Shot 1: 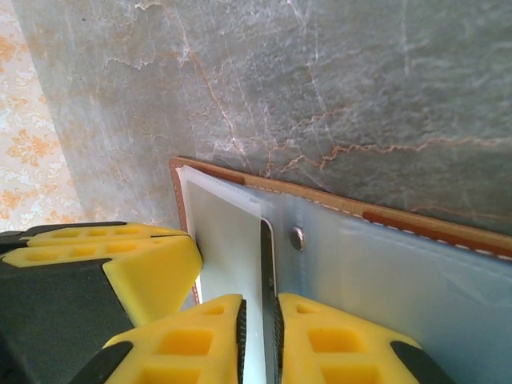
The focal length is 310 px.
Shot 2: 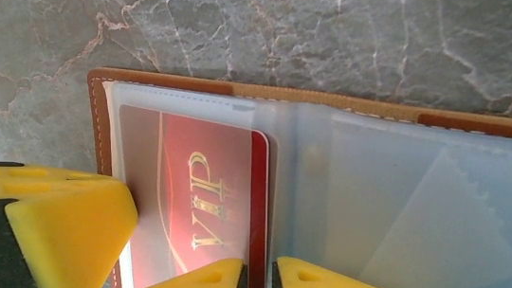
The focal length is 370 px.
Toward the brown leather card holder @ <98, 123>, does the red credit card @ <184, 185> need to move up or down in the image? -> Up
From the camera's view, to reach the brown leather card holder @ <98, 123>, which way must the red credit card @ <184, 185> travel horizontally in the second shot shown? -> Left
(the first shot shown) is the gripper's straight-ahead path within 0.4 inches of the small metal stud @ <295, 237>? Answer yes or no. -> No
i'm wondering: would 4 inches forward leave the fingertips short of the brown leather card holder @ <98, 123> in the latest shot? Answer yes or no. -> No
